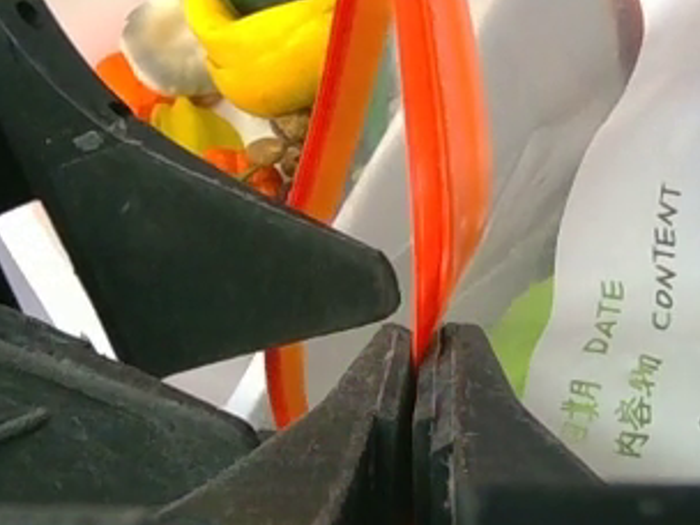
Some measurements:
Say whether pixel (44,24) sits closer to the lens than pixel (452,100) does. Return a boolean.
false
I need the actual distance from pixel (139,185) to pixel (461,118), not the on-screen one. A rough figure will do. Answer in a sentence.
The actual distance between pixel (139,185) and pixel (461,118) is close to 0.11 m.
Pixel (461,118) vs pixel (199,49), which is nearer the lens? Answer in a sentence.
Looking at pixel (461,118) and pixel (199,49), the camera sits closer to pixel (461,118).
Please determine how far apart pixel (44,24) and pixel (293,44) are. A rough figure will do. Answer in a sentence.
The distance of pixel (44,24) from pixel (293,44) is about 0.32 m.
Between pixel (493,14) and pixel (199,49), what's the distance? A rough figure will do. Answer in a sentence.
The distance from pixel (493,14) to pixel (199,49) is 0.55 m.
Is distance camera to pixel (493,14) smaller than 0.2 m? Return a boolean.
true
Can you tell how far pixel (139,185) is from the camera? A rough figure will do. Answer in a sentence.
Pixel (139,185) has a depth from the camera of 0.23 m.
